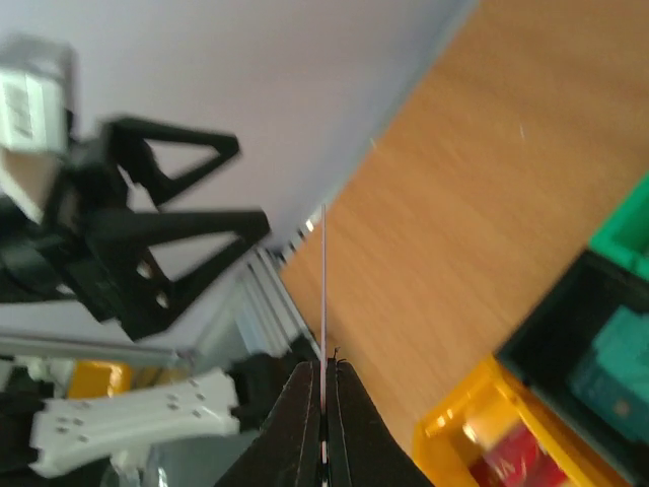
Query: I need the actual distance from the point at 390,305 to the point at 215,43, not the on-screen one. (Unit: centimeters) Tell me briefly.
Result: From the point at 390,305 to the point at 215,43 it is 41.7 centimeters.
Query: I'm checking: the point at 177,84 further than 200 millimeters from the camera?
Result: Yes
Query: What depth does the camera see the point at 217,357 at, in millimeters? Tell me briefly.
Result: The z-distance from the camera to the point at 217,357 is 771 millimeters.
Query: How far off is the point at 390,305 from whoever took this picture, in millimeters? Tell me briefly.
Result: The depth of the point at 390,305 is 528 millimeters.
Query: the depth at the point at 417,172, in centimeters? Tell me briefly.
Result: The estimated depth of the point at 417,172 from the camera is 56.2 centimeters.
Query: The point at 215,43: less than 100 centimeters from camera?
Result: Yes
